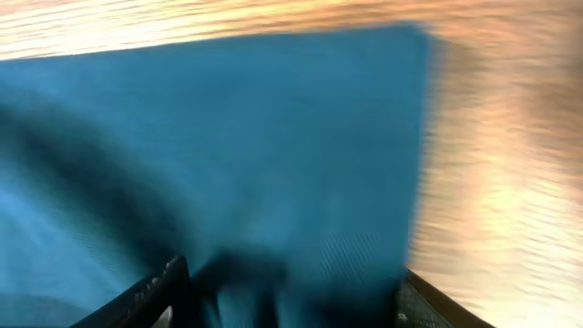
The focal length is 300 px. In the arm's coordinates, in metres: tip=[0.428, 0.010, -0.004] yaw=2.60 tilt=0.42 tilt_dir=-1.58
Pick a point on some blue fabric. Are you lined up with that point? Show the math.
Blue fabric: pixel (253, 130)
Where the gripper would land: (294, 260)
Offset right in the image ≈ -0.016 m
Offset up in the image ≈ 0.045 m
Image right, in the arm's axes = (cos(yaw), sin(yaw)) = (cos(2.60), sin(2.60)) = (-0.857, 0.516)
Image up, in the arm's axes = (-sin(yaw), cos(yaw)) = (-0.516, -0.857)
Move = offset right × image right + offset up × image up = -0.016 × (-0.857, 0.516) + 0.045 × (-0.516, -0.857) = (-0.010, -0.047) m
New position = tip + move = (0.428, 0.010) + (-0.010, -0.047) = (0.418, -0.037) m
Distance to move = √((-0.010)² + (-0.047)²) = 0.048 m
Lined up (within 0.02 m)? 0.048 ≥ 0.02, so no
